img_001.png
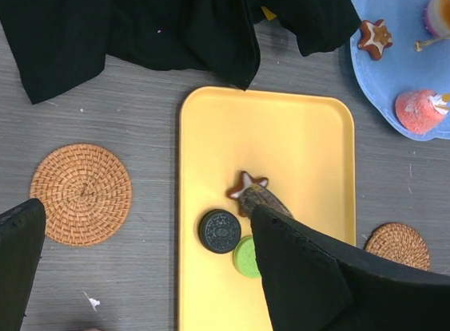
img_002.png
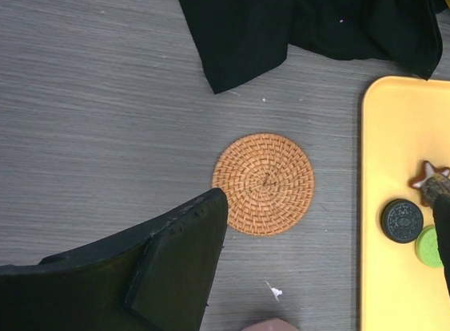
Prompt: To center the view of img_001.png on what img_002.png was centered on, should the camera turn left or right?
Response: left

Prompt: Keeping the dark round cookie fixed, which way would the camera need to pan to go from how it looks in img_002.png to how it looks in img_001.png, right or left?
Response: right

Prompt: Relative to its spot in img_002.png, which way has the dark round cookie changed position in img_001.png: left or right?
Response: left

